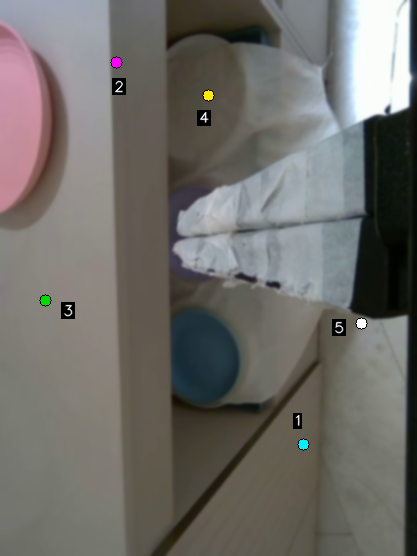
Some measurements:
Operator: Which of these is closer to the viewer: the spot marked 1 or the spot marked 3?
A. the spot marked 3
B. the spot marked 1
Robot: A
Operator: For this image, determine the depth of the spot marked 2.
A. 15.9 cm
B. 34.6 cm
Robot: B
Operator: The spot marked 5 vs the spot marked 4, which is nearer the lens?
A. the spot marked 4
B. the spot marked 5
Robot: A
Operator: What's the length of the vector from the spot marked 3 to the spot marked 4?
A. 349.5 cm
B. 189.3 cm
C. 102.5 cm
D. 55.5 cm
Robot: D
